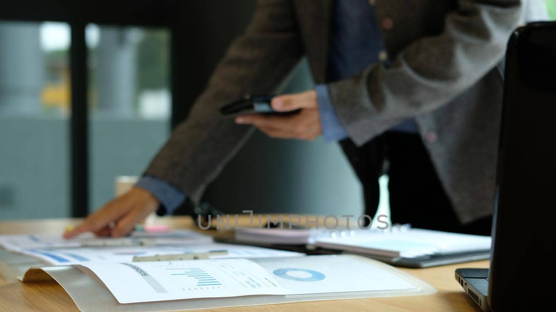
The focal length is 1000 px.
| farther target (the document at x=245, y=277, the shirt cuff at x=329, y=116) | shirt cuff |
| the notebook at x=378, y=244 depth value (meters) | 1.20 |
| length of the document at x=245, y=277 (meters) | 0.32 |
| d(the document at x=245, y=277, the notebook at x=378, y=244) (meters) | 0.25 |
